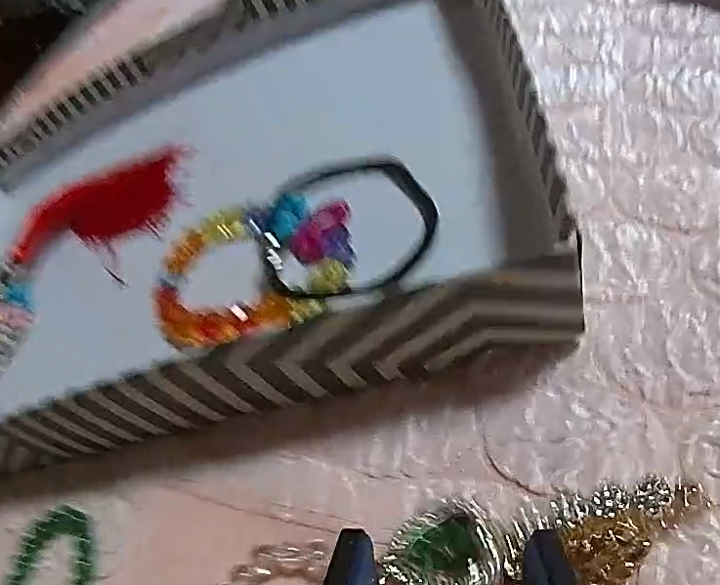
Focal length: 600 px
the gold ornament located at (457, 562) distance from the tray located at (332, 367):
5.6cm
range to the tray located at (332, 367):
14.9cm
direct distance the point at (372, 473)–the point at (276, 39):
24.8cm
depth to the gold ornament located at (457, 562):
12.1cm
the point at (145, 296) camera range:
22.4cm
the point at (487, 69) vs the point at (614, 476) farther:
the point at (487, 69)
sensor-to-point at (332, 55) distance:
27.9cm
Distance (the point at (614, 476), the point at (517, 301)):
4.6cm
